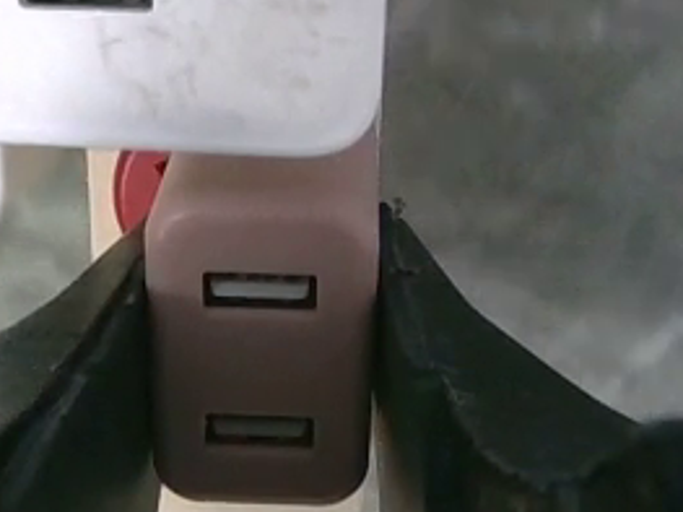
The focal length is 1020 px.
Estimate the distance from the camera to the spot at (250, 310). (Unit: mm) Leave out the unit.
112
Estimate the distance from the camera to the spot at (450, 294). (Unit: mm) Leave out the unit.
114
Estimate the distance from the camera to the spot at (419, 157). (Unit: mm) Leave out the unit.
186
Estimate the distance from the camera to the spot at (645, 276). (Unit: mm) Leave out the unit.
191
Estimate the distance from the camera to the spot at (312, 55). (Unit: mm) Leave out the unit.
89
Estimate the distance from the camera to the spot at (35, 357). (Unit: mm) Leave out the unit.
93
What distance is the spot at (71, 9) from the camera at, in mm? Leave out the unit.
88
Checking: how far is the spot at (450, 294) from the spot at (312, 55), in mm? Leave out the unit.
36
